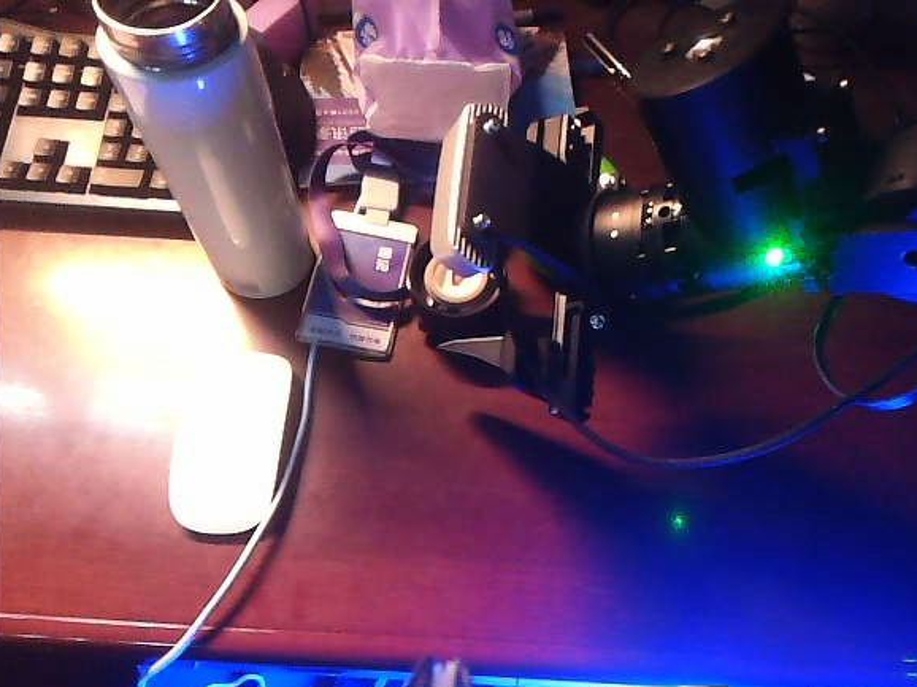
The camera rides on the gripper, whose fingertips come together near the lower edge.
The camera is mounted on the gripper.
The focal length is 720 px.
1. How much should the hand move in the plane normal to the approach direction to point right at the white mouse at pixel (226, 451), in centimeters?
left by 15.9 centimetres, down by 15.7 centimetres
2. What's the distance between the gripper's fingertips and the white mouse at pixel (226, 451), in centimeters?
35.8 centimetres
